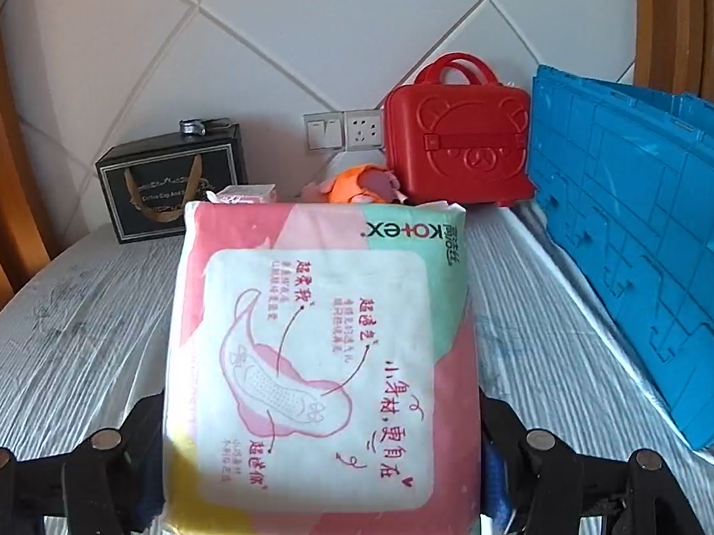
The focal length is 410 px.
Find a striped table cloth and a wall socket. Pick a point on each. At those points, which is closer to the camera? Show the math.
Striped table cloth: pixel (70, 336), depth ≈ 52.7 cm
Wall socket: pixel (343, 128), depth ≈ 80.4 cm
Compare the depths: 52.7 < 80.4
Closer: striped table cloth
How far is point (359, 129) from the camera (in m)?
0.807
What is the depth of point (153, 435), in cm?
7.8
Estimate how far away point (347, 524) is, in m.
0.070
